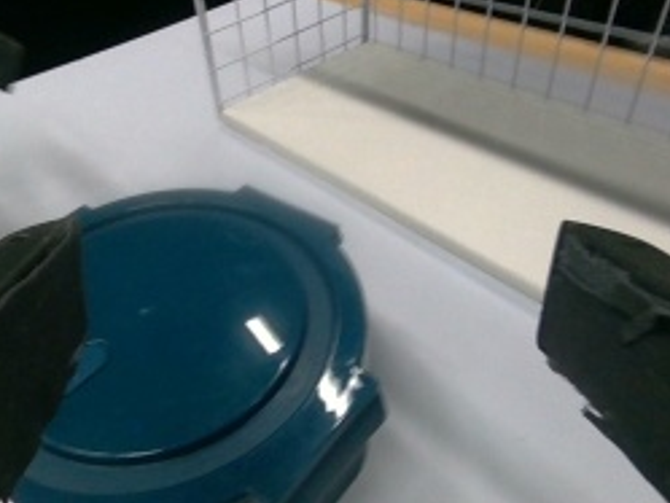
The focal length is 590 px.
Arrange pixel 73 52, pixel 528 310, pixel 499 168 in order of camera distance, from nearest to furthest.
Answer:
1. pixel 528 310
2. pixel 499 168
3. pixel 73 52

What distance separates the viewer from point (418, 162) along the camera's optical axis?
355mm

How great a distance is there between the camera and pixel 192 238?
222 millimetres

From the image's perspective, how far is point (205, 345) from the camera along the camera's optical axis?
0.603 feet

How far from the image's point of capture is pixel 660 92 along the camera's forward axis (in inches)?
16.02

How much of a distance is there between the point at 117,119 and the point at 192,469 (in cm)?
34.8

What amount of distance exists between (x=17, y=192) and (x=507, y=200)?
307mm

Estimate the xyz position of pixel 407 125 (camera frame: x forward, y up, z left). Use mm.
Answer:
(386, 82, -46)

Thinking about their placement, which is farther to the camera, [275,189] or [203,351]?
[275,189]

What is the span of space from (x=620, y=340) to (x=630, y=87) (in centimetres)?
38.7

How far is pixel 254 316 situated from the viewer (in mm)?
193

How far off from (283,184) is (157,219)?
0.144m

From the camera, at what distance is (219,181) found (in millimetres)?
370

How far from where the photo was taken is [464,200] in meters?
0.328

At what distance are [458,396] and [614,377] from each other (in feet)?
0.579

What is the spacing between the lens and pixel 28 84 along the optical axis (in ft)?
1.598

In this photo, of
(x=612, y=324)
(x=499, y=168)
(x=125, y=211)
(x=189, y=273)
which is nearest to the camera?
(x=612, y=324)

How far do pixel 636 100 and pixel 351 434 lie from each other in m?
0.329

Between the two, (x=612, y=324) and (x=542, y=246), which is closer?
(x=612, y=324)

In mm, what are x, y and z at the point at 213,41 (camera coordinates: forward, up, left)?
(535, 199, 115)

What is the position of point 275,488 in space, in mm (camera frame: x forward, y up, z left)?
(153, -61, 16)

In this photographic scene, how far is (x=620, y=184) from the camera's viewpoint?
0.334m

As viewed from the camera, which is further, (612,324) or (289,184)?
(289,184)
